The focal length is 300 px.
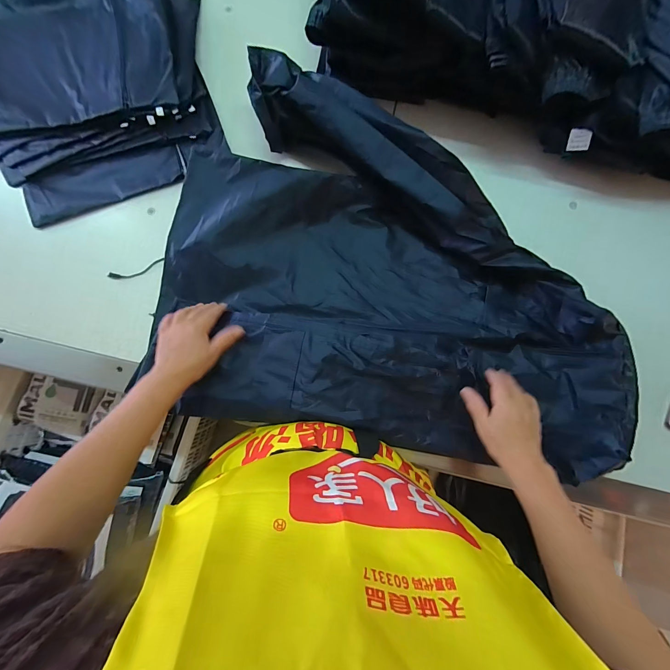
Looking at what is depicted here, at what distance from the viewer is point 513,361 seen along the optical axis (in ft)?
1.584

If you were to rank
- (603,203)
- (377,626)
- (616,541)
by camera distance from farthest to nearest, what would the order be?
1. (616,541)
2. (603,203)
3. (377,626)

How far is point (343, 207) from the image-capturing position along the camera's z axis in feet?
1.614

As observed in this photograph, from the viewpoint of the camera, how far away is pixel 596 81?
1.377ft

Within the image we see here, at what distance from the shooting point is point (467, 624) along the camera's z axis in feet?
0.581

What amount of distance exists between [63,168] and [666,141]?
981 millimetres

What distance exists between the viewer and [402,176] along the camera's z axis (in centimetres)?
44.6

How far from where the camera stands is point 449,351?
0.457 m

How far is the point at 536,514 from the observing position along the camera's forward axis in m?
0.346

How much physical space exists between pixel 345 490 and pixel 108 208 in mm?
574

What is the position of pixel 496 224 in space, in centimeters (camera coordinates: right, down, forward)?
(25.9, -17.8, 47.2)

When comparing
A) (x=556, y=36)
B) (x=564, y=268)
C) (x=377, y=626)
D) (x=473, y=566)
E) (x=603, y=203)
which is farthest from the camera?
(x=564, y=268)

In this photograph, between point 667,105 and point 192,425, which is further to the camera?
point 192,425

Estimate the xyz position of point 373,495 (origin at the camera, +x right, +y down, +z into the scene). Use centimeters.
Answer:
(3.2, 13.2, 24.8)

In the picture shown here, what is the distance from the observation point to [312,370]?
16.64 inches

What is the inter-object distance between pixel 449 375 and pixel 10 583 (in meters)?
0.473

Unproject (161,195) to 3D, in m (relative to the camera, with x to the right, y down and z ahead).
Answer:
(-0.296, -0.239, 0.509)

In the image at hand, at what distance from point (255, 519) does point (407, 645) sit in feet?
0.363

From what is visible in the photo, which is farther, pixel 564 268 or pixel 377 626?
pixel 564 268

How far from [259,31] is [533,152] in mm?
576

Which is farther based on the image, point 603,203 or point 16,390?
point 16,390

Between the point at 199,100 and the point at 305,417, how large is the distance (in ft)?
1.910

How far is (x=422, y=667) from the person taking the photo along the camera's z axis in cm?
15.3
